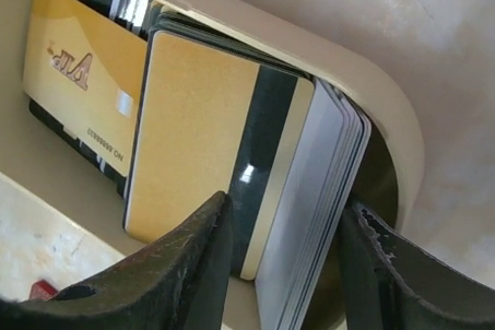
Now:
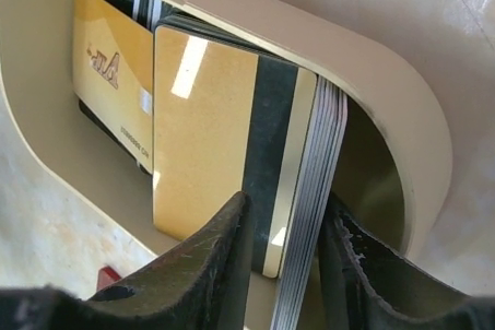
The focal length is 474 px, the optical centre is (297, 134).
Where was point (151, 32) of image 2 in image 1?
[137, 34]
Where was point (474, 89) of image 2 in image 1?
[442, 100]
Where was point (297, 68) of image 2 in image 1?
[297, 78]
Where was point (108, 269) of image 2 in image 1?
[43, 283]
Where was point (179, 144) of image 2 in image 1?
[162, 146]
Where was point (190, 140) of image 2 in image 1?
[174, 142]
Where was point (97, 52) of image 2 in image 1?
[62, 52]
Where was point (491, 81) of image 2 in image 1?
[456, 93]
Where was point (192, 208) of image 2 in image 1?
[169, 210]
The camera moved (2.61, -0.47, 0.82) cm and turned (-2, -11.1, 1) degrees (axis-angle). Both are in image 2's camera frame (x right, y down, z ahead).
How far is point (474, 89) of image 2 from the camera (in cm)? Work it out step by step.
Same point in image 1: (442, 100)
Lens distortion: small
With the camera's turn undone = (442, 100) rotated by (2, 11.1, -1) degrees = (550, 76)
Shift in x = 550 - 474 = 76 px
Pixels from centre = 550 - 297 = 253 px
Depth = (focal length * move right - pixels from centre * move ahead) / shift = (474 * 2.61 - 253 * 0.82) / 76 = (1237.14 - 207.46) / 76 = 1029.68 / 76 = 13.5 cm
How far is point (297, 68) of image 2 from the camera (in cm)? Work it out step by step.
Same point in image 1: (297, 78)
Lens distortion: small
With the camera's turn undone = (297, 78) rotated by (2, 11.1, -1) degrees = (389, 59)
Shift in x = 389 - 297 = 92 px
Pixels from centre = 389 - 297 = 92 px
Depth = (focal length * move right - pixels from centre * move ahead) / shift = (474 * 2.61 - 92 * 0.82) / 92 = (1237.14 - 75.44) / 92 = 1161.7 / 92 = 12.6 cm
